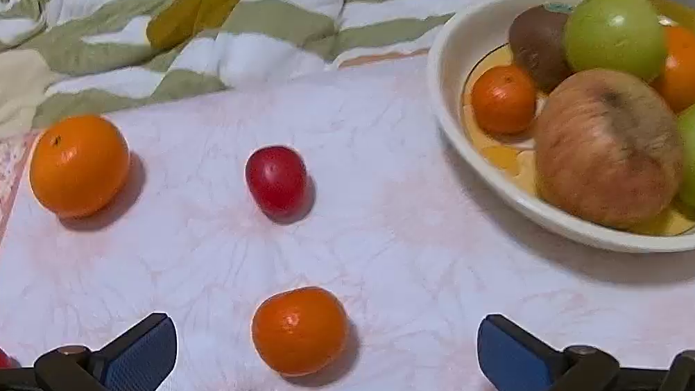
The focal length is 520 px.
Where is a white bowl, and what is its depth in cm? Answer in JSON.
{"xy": [480, 29], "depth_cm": 29.2}
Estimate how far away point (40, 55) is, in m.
0.658
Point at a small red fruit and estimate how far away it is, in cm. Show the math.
Position in the image: (275, 173)
Opposite edges: (263, 148), (294, 216)
Apparent span = √((294 - 263)² + (216 - 148)²) = 75 px
Physical span ≈ 3.6 cm
Distance = focal length · physical span / apparent span = 520 · 3.6 / 75 = 25.0 cm
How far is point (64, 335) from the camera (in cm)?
22.4
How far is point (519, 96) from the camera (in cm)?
24.2
